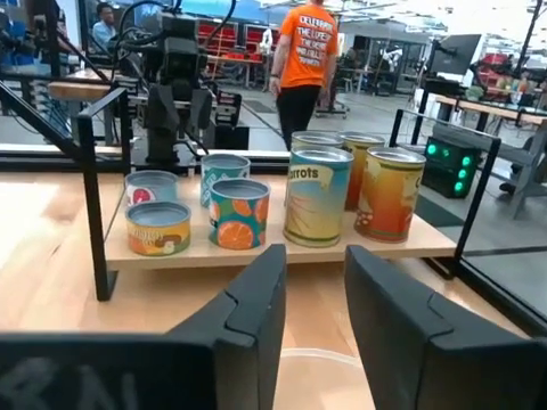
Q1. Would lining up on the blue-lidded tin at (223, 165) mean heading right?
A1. no

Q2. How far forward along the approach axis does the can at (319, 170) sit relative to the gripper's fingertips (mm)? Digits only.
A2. 270

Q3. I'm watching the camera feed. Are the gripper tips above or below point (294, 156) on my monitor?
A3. below

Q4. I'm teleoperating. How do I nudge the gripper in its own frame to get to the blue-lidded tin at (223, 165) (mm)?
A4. left: 83, down: 63 and forward: 364

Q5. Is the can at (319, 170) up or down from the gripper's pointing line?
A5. down

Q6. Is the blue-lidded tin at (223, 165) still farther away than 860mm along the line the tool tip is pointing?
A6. no

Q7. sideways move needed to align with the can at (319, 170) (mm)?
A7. right: 30

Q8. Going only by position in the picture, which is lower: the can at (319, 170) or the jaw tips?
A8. the jaw tips

